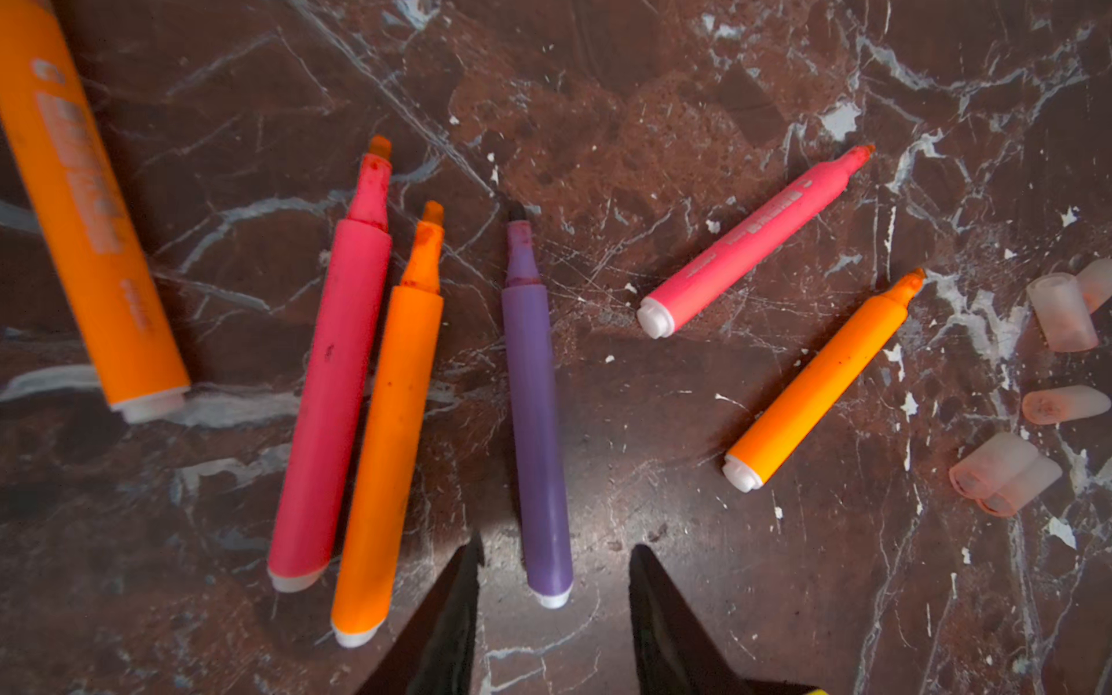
### Laying a cloth over one half of the frame, left or right, which half leaves the orange pen at (x=388, y=457) covered?
left

### If I crop a thin strip at a time from the right side, which of the pink pen at (x=692, y=288) or the orange pen at (x=388, y=457) stays in the picture longer?
the orange pen

### With scissors working down from the picture's top, which of the orange pen at (x=388, y=457) or the pink pen at (x=692, y=288) do they reach first?
the pink pen

